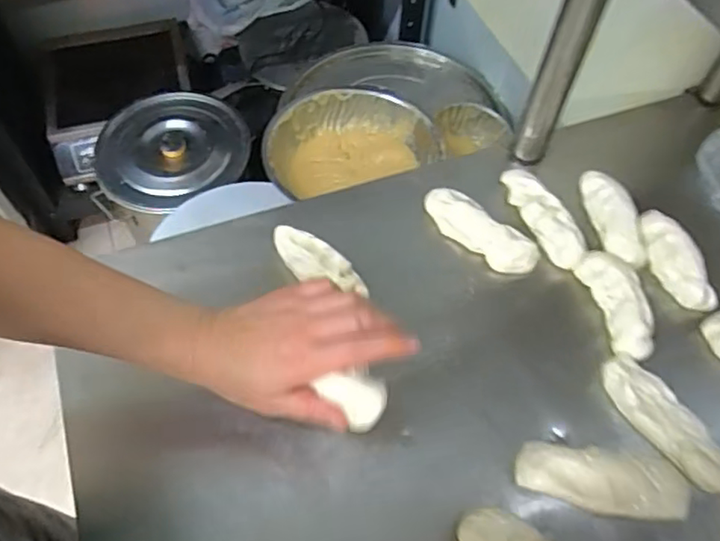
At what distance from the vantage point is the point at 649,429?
19.08 inches

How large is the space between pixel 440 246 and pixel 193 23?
129.3 centimetres

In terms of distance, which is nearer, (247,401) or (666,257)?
(247,401)

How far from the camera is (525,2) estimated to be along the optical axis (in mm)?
1194

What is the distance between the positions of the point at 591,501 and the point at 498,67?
1.124 metres

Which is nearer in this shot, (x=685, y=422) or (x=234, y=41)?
(x=685, y=422)

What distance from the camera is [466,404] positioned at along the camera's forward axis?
0.516m

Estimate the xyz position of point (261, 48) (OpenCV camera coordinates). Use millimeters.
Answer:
(-251, -562, 1491)

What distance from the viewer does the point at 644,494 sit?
446 millimetres

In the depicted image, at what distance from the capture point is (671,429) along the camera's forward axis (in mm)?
483

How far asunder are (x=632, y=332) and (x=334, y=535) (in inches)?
12.16

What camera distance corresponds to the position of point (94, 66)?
4.513 feet

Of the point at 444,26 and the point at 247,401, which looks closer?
the point at 247,401

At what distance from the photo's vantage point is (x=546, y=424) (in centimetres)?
50.4

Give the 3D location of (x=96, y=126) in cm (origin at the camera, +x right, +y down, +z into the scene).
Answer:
(-64.0, -35.0, 143.0)

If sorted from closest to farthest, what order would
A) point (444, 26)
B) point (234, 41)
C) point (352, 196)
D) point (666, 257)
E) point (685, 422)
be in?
point (685, 422) → point (666, 257) → point (352, 196) → point (444, 26) → point (234, 41)

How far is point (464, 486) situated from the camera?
47.2 centimetres

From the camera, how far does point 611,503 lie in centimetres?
45.0

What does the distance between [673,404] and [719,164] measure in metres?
0.298

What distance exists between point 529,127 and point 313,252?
0.869ft

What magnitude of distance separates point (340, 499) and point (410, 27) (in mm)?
1189

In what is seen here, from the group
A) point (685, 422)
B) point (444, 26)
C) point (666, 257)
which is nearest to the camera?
point (685, 422)

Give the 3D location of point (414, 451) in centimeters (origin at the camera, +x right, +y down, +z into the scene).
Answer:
(4.5, 14.9, 48.5)
